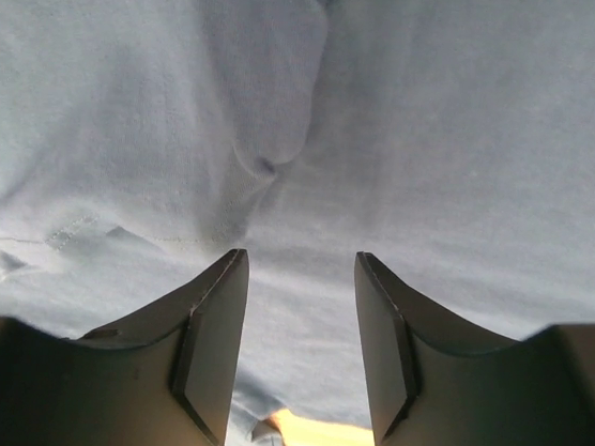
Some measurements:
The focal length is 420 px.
- Estimate how far from the lens the point at (496,218) is. Use a full sentence.
- From the lens, the point at (496,218) is about 15.4 centimeters away.
- Determine the distance from the point at (231,30) to the point at (496,218). Use a full sentence.
- From the point at (231,30) to the point at (496,218) it is 11.4 centimeters.
- Estimate depth: the point at (70,68). Tell me briefly.
- The camera depth at the point at (70,68) is 14.8 centimeters.
- What is the range offset of the point at (2,156) behind the point at (375,140)? Use a full sentence.
- The depth gap between the point at (375,140) and the farther point at (2,156) is 3.5 centimeters.
- What's the 3D distance the point at (216,201) to the point at (70,68)? Use a full sentence.
- The actual distance between the point at (216,201) and the point at (70,68) is close to 7.0 centimeters.
- Given the point at (231,30) and the point at (216,201), return the one farther from the camera. Use a full sentence.
- Of the point at (231,30) and the point at (216,201), the one sitting further away is the point at (216,201).
- Based on this photo, what's the distance between the point at (375,140) and the point at (51,25)? Use a full sentence.
- The actual distance between the point at (375,140) and the point at (51,25) is close to 11.7 centimeters.
